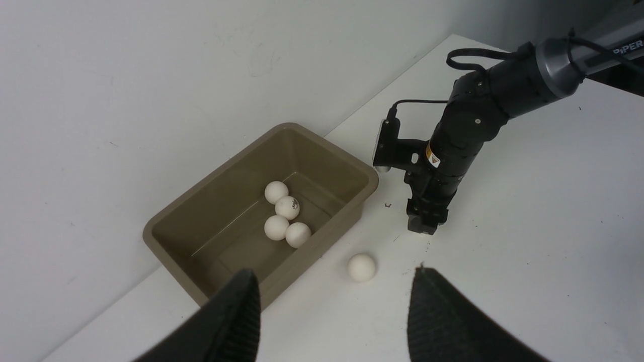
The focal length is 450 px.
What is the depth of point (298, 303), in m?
0.64
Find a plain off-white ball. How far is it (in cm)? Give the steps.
Position in the image: (360, 267)
Edge pixels: (347, 267), (376, 267)
Apparent size = 376 - 347 = 29 px
True size ~ 3.9 cm
Depth = focal length * true size / apparent size = 450 * 3.9 / 29 = 60.5 cm
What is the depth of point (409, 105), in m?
0.88
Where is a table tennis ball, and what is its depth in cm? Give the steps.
Position in the image: (275, 225)
Edge pixels: (271, 239), (279, 215)
Apparent size = sqrt((279 - 271)**2 + (239 - 215)**2) = 25 px
True size ~ 3.9 cm
Depth = focal length * true size / apparent size = 450 * 3.9 / 25 = 70.2 cm
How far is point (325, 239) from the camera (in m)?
0.61
